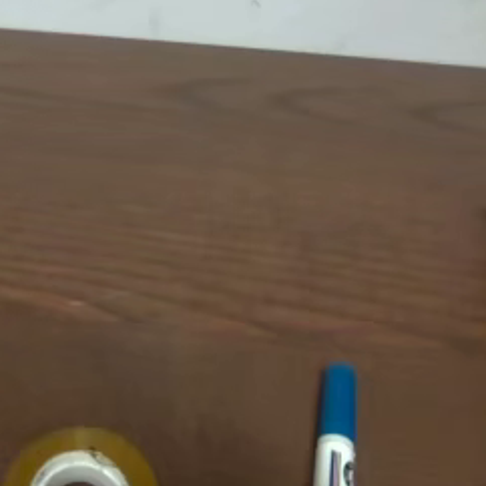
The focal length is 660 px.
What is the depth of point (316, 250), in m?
0.371
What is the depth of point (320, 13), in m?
0.571
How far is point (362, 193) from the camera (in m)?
0.419
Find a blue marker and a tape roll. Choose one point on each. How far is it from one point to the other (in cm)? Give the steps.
Blue marker: pixel (334, 448), depth ≈ 24.9 cm
Tape roll: pixel (71, 456), depth ≈ 23.8 cm
Offset in the image plane ≈ 9.9 cm
Depth offset = 24.9 - 23.8 = 1.1 cm
Straight-line distance = √(offset in the image plane² + depth offset²) = √(9.9² + 1.1²) = 10.0 cm
